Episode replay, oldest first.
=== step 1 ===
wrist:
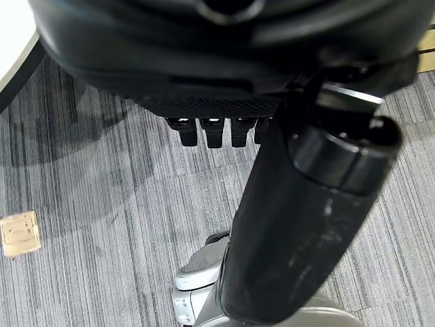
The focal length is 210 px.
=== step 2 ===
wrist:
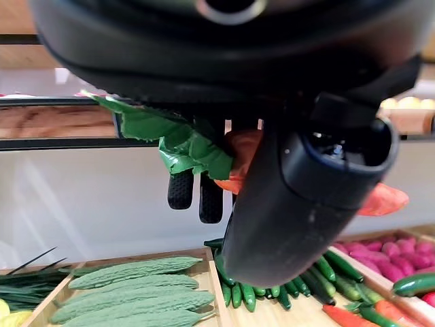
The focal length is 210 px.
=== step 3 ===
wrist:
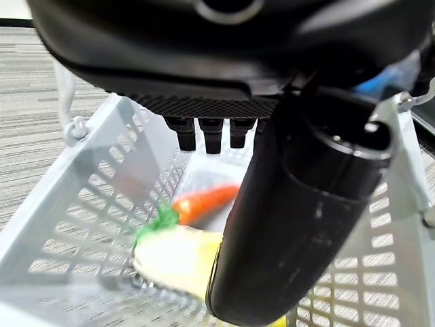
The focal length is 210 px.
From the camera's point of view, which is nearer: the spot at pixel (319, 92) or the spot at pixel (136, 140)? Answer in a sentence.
The spot at pixel (319, 92) is nearer.
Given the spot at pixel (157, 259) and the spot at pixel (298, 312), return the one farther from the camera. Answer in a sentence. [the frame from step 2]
The spot at pixel (157, 259) is farther.
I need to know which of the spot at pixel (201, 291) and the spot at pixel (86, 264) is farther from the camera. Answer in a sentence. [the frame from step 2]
The spot at pixel (86, 264) is the more distant one.
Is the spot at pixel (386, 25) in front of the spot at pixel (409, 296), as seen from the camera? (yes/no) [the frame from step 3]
Yes.
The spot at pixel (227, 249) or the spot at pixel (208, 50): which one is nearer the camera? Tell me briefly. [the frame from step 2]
Should be the spot at pixel (208, 50).
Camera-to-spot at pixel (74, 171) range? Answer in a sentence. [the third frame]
It's about 15.1 centimetres away.
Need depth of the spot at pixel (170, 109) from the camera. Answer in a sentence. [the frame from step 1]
That's 7.8 centimetres.
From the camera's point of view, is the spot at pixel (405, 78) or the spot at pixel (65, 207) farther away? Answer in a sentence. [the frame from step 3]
The spot at pixel (65, 207) is the farther one.
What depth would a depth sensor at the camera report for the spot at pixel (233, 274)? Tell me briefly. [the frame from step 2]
Depth: 8.6 centimetres.
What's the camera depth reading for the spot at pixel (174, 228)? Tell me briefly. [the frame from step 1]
61.2 centimetres or so.
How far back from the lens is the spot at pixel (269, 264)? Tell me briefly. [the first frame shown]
6.5 centimetres from the camera.
